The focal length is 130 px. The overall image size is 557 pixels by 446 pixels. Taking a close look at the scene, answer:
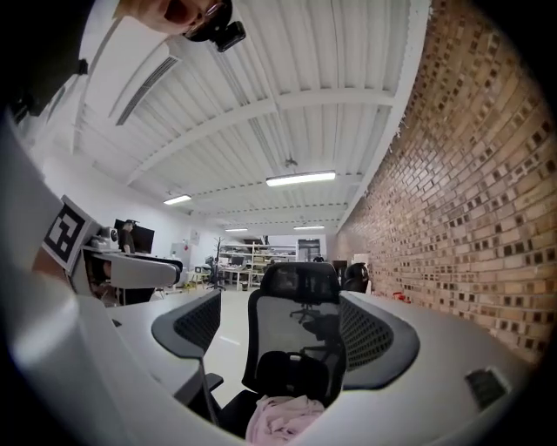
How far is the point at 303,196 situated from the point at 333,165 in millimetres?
1399

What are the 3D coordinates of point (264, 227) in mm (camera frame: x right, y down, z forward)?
(-679, 99, 5295)

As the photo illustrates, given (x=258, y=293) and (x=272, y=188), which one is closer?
(x=258, y=293)

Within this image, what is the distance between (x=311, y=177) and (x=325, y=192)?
57.20 inches

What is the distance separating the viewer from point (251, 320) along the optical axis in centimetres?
54.3

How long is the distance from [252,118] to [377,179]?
2.013 metres

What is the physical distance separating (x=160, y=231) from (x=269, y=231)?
13.015 feet

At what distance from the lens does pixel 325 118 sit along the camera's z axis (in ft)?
4.689

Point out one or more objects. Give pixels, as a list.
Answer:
- garment [283,420]

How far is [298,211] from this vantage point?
168.59 inches

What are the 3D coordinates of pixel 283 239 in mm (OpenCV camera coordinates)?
(95, 542, 5141)

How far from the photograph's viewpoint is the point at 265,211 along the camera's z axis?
4555 millimetres

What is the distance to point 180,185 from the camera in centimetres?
306.1

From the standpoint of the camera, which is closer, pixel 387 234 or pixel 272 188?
pixel 387 234

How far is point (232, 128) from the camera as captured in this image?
1.617m

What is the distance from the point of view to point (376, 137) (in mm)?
1538

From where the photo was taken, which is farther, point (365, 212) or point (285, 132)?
point (365, 212)

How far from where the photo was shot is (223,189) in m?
3.339
